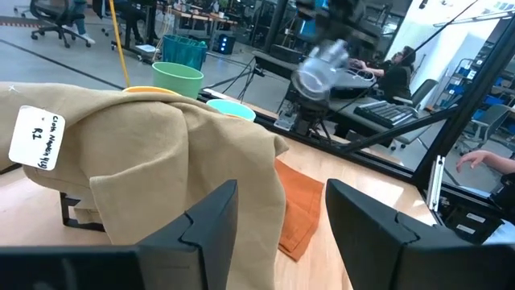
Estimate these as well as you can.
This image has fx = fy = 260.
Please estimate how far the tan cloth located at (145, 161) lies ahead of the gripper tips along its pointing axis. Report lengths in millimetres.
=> 114
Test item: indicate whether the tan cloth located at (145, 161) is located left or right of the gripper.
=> left
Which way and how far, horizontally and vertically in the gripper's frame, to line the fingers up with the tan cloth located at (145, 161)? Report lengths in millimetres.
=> 111 left and 34 down
